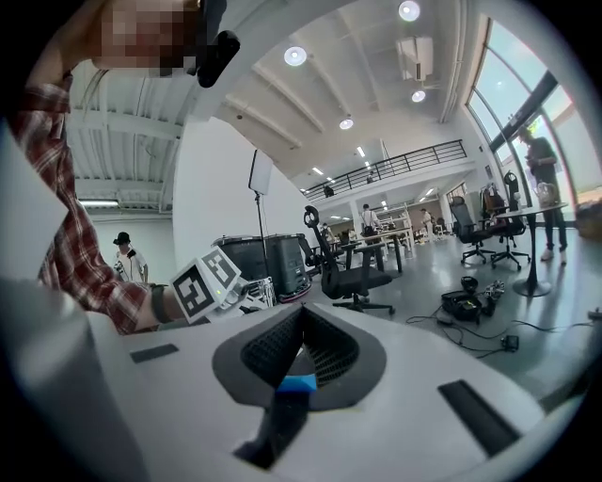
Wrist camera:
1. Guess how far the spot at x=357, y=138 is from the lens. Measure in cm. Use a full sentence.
The spot at x=357, y=138 is at a depth of 589.4 cm.
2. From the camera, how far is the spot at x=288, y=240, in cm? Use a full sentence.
Measured from the camera, the spot at x=288, y=240 is 228.3 cm away.
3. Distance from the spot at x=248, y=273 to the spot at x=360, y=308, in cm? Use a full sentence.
The distance of the spot at x=360, y=308 from the spot at x=248, y=273 is about 123.3 cm.
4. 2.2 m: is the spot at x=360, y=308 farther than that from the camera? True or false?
False
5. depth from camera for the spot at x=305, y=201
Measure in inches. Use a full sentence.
The camera sees the spot at x=305, y=201 at a depth of 169.6 in.
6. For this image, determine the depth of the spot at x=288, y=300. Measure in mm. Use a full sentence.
From where the picture was taken, the spot at x=288, y=300 is about 2039 mm away.
